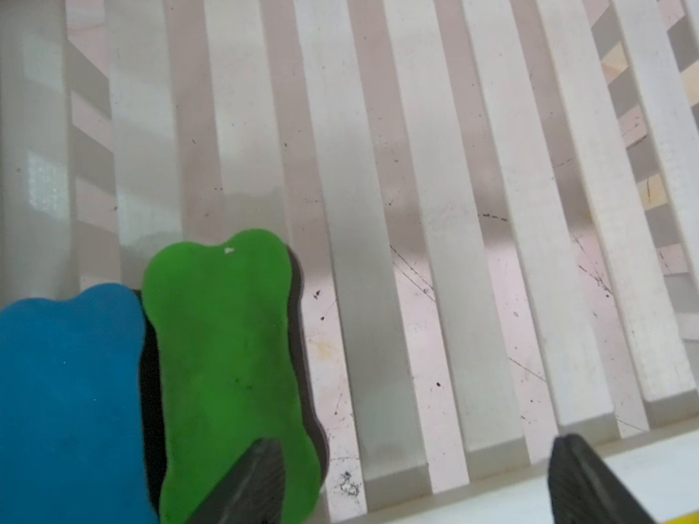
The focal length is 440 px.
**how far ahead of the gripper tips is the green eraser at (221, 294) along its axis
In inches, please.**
1.3 inches.

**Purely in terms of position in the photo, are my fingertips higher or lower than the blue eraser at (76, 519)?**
Higher.

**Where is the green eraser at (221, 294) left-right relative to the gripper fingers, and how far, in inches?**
2.0 inches left.

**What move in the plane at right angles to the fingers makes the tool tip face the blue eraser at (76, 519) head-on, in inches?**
3.1 inches left, 0.7 inches down.

